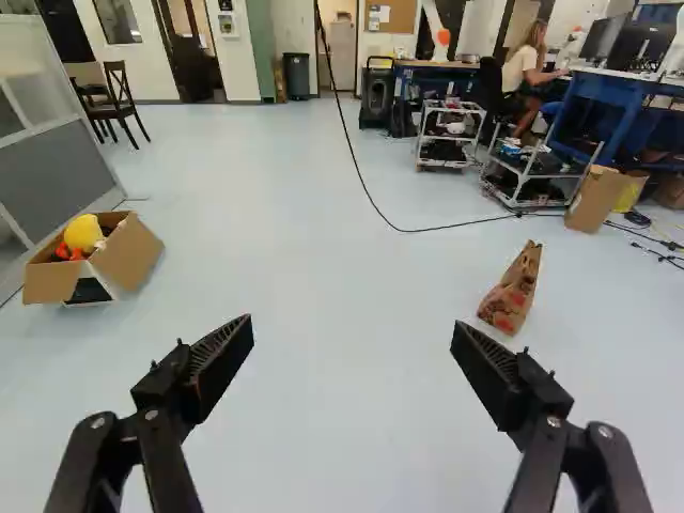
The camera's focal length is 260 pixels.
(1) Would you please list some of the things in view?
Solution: Cardboard box, paper bag, chair, carts, desks, monitors, cable, person
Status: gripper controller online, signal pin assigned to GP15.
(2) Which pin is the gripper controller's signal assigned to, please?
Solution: The signal is assigned to pin GP15.
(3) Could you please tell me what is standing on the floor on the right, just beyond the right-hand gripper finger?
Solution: A brown paper bag
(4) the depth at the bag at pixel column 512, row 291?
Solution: 1070mm.
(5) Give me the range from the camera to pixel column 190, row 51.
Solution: 5405mm.
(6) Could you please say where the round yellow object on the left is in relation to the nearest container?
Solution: The round yellow object is in the open cardboard box.
